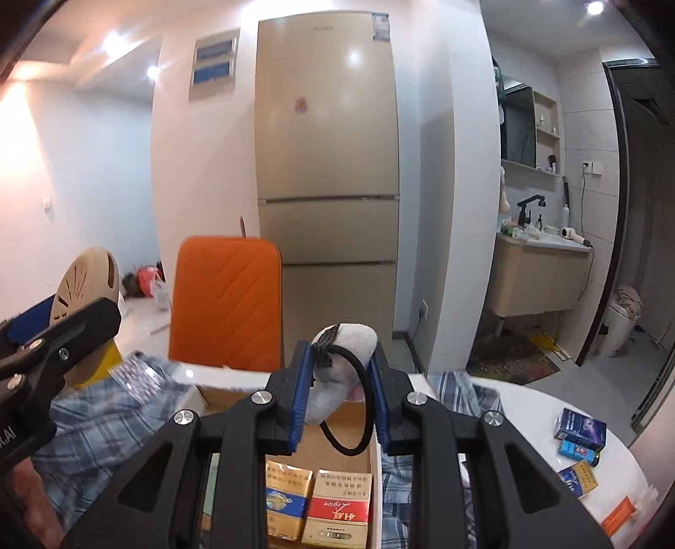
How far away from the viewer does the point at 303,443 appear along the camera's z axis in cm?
26.5

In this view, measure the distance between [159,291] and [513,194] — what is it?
9.727 feet

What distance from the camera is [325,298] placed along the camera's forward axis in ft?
3.372

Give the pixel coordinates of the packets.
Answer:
(338, 510)

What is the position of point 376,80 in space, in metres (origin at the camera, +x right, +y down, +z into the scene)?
(0.142, -0.728, 0.723)

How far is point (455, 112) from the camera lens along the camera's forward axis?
0.817m

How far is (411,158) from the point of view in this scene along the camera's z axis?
1.313 metres

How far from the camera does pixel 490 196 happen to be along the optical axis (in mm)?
939

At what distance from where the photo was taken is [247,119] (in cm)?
119.7

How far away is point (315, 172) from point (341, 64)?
44.5 centimetres

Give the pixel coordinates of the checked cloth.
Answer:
(98,426)

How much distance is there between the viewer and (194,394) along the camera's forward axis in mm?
285

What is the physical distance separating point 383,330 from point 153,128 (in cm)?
187.0

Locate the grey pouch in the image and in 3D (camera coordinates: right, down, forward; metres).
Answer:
(343, 371), at (0.003, 0.038, 0.107)

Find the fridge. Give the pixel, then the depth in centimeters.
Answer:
(326, 139), 81.0 centimeters

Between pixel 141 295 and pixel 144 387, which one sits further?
pixel 141 295

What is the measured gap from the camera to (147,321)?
6.287 feet

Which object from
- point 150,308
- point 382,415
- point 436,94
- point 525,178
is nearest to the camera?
point 382,415

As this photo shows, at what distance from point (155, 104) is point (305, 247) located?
60.37 inches

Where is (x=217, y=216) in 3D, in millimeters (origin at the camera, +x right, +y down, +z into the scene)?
(-718, -395, 1405)

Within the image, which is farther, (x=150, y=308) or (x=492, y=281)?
(x=150, y=308)
